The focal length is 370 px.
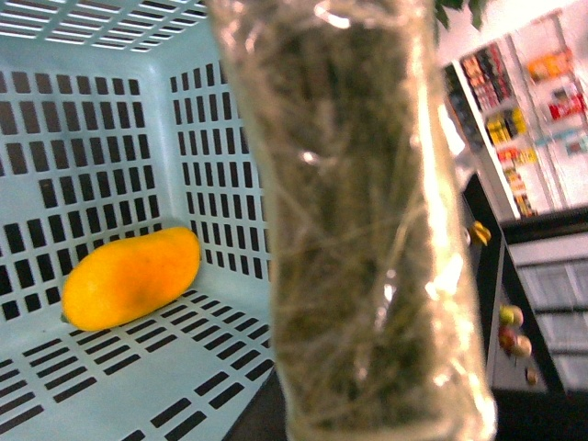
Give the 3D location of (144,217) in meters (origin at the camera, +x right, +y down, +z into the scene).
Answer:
(-0.138, -0.008, 0.339)

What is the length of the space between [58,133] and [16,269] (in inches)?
4.14

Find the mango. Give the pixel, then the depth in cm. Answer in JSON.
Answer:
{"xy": [130, 277], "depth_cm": 28.0}

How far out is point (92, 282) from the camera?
0.264 metres

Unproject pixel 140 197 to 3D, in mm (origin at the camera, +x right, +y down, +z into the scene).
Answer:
(-139, -25, 331)

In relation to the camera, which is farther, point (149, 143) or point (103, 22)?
point (149, 143)

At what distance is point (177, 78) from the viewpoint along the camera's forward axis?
0.317 meters

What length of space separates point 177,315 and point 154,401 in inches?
3.57

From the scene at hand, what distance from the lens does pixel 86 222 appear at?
297 millimetres

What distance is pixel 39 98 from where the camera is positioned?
0.266 meters

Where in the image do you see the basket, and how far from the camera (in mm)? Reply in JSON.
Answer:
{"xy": [93, 138], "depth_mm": 297}

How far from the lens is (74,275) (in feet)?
0.869

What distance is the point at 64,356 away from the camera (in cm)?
25.8

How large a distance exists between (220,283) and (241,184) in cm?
10.0

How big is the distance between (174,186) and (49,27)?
0.153m

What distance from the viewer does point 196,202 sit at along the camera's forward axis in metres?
0.345

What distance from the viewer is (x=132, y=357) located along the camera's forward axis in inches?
10.25

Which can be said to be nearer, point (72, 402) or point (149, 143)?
point (72, 402)
